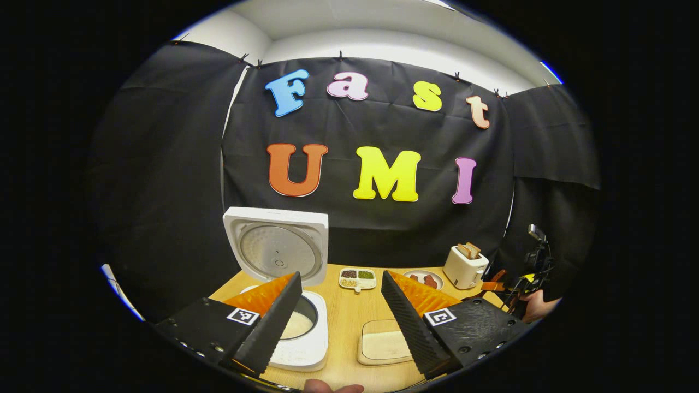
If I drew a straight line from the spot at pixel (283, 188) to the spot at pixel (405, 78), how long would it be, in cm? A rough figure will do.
99
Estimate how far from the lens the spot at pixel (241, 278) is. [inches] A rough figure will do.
20
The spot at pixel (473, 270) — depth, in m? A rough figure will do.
0.49
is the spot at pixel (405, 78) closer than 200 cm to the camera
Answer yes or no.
yes
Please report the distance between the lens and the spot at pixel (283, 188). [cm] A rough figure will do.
84
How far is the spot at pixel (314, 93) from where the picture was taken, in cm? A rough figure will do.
77
